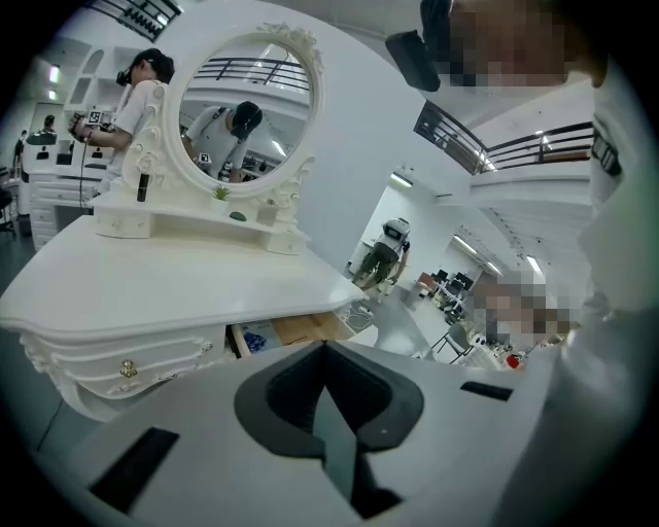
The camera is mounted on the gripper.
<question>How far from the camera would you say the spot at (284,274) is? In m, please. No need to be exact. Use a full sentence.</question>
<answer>In this image, the depth of the spot at (284,274) is roughly 0.48 m.</answer>
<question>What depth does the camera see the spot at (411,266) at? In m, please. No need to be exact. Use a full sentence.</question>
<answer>The camera sees the spot at (411,266) at a depth of 3.69 m.</answer>
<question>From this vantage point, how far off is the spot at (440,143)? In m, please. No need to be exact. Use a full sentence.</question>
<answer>The spot at (440,143) is at a depth of 2.04 m.</answer>
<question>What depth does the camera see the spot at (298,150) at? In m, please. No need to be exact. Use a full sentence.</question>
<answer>The camera is separated from the spot at (298,150) by 0.54 m.</answer>
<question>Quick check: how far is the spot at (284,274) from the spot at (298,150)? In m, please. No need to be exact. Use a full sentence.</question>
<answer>The actual distance between the spot at (284,274) and the spot at (298,150) is close to 0.49 m.</answer>
